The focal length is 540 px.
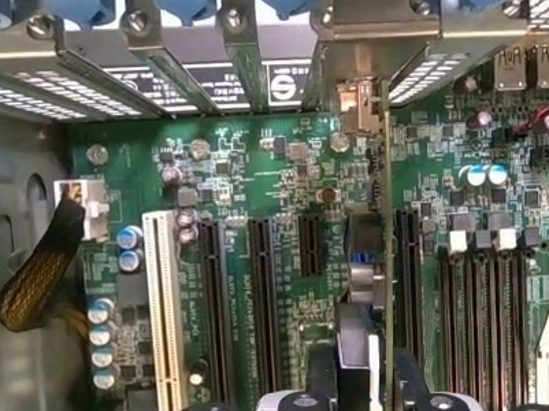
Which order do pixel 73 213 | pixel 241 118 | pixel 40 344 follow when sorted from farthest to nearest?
pixel 241 118 > pixel 40 344 > pixel 73 213

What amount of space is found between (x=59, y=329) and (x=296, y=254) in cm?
9.9

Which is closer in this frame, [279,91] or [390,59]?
[390,59]

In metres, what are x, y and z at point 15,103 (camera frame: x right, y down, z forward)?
(-0.079, -0.031, 0.172)

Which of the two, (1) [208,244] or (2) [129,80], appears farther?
(1) [208,244]

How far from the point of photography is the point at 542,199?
0.226 metres

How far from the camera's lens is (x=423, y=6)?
11.5cm

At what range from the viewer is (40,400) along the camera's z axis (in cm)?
20.4

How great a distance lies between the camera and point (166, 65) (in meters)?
0.136

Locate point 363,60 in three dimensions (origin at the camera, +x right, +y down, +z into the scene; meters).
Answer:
(0.022, -0.035, 0.130)

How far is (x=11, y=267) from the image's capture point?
0.192 meters

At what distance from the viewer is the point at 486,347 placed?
22.6 centimetres

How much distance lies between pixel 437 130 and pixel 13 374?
18.6cm

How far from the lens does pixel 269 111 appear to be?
22.8 centimetres

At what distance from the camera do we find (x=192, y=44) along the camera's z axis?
0.402ft

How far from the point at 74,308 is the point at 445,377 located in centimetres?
15.9

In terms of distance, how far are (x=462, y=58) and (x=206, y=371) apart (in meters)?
0.160

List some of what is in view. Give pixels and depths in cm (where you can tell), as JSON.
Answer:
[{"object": "gpu", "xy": [381, 245]}, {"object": "motherboard", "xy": [526, 148], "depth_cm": 22.5}]
